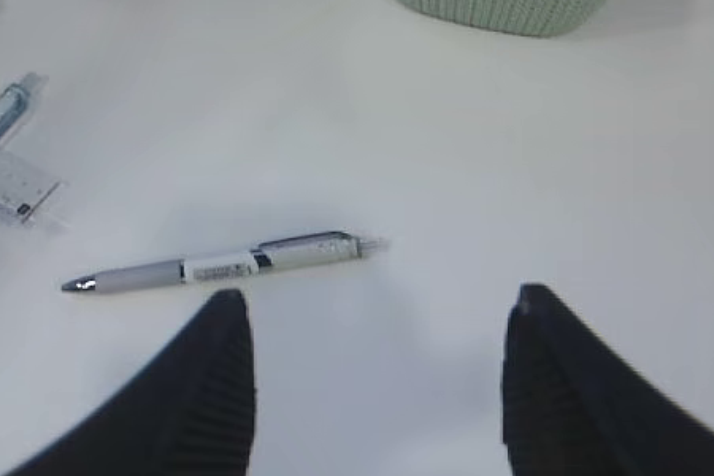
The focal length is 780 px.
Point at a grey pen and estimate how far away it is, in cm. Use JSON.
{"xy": [222, 265], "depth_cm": 36.8}
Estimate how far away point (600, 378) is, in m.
0.089
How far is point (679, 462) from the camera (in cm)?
7.3
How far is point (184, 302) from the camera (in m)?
0.366
